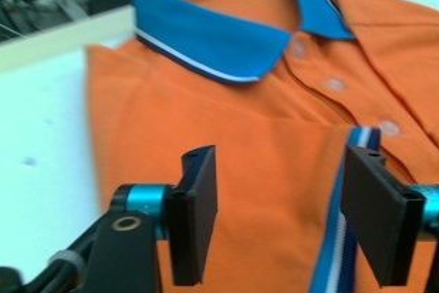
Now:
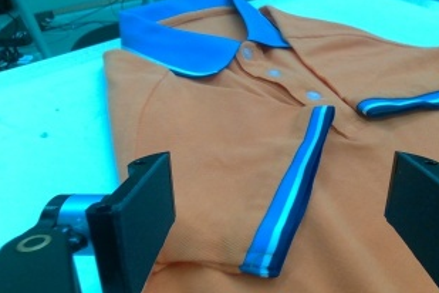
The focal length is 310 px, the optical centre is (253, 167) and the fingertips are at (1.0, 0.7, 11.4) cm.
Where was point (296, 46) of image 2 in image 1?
[363, 38]
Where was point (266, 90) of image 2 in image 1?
[322, 111]
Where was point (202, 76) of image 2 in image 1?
[239, 82]
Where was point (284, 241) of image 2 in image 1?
out of view
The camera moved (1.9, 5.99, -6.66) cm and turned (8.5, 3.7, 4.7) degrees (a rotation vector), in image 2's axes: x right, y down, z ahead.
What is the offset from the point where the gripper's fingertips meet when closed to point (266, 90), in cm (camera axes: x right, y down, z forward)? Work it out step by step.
Match in image 1: (322, 111)
Lens distortion: small
With the camera's turn undone = (322, 111) rotated by (-8.5, -3.7, -4.7) degrees = (297, 153)
Shift in y = 153 - 90 = 63 px
Pixels from centre = 153 - 167 = -14 px
Depth = (focal length * move down - pixels from centre * move ahead) / shift = (310 * 5.99 - (-14) * (-6.66)) / 63 = (1856.9 - 93.24) / 63 = 1763.66 / 63 = 28.0 cm
Right of the camera = (x - centre x) * depth / focal length = (266 - 253) * 28.0 / 310 = 1.2 cm
Down from the camera = (y - centre y) * depth / focal length = (90 - 167) * 28.0 / 310 = -7.0 cm
From the fingertips = (right, down, depth) - fingertips = (1.2, -7.0, 28.0) - (1.0, 0.7, 11.4) = (0.2, -7.7, 16.6) cm
Between the fingers? no
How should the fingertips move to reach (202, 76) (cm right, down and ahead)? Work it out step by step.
Match in image 1: (239, 82)
Lens distortion: small
With the camera's turn undone = (239, 82) rotated by (-8.5, -3.7, -4.7) degrees = (215, 132)
Shift in y = 132 - 76 = 56 px
Pixels from centre = 132 - 167 = -35 px
Depth = (focal length * move down - pixels from centre * move ahead) / shift = (310 * 5.99 - (-35) * (-6.66)) / 56 = (1856.9 - 233.1) / 56 = 1623.8 / 56 = 29.0 cm
Right of the camera ≈ -4.8 cm
Down from the camera ≈ -8.7 cm
From the fingertips = (right, down, depth) - fingertips = (-4.8, -8.7, 29.0) - (1.0, 0.7, 11.4) = (-5.8, -9.4, 17.6) cm
Between the fingers? no
